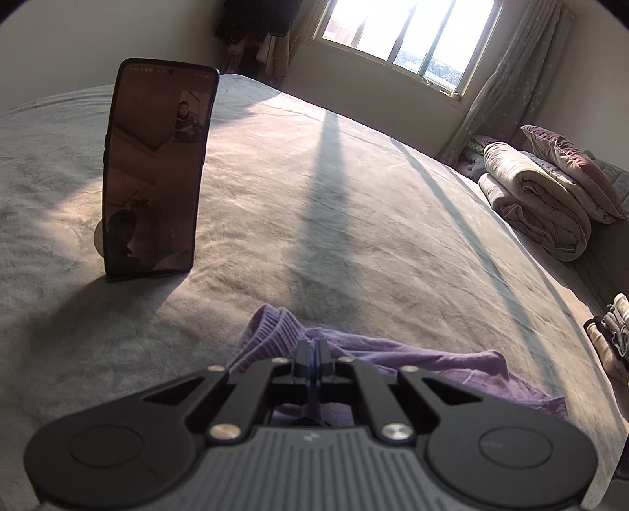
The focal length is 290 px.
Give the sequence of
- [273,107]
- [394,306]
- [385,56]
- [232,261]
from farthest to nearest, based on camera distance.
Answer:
[385,56]
[273,107]
[394,306]
[232,261]

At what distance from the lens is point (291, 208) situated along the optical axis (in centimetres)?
36.1

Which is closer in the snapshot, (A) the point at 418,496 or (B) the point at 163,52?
(A) the point at 418,496

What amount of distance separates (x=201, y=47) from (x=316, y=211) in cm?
223.9

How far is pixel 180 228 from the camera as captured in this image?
0.688 ft

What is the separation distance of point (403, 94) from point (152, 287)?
258.8 cm

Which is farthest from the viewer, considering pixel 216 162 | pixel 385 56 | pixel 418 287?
pixel 385 56

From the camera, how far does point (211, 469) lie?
47 millimetres

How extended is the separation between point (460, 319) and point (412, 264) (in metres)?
0.097

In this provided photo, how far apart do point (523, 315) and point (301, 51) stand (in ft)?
8.493

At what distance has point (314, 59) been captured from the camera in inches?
79.24

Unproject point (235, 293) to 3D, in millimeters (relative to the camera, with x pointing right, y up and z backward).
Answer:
(-58, -13, -226)

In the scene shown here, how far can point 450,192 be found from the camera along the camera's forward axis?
2.801 feet

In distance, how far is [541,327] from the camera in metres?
0.397

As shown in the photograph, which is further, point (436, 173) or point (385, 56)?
point (385, 56)

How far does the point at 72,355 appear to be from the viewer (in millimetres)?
131

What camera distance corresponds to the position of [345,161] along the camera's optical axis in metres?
0.638

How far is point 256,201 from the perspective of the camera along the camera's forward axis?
1.125ft

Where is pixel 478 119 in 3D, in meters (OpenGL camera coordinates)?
(1.357, 1.269, -1.833)

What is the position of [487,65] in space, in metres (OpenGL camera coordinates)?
(1.501, 1.791, -1.651)

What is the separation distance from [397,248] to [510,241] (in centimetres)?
60.1

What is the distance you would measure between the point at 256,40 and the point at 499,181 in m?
2.001

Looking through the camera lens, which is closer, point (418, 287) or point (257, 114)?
point (418, 287)
